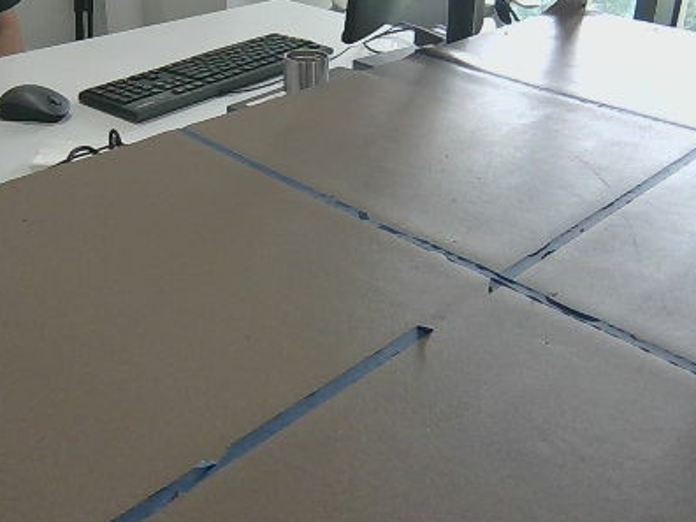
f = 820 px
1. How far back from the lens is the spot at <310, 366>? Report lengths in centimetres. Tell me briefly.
Maybe 51.5 centimetres.
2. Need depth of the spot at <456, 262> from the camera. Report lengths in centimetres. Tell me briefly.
Estimated at 63.2 centimetres.
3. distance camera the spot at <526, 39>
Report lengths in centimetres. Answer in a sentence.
The depth is 117.4 centimetres.
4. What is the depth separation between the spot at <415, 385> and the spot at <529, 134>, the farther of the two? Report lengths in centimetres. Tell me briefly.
by 35.5 centimetres
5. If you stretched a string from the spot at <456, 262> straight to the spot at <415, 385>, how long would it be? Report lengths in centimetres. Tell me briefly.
Just about 15.4 centimetres.
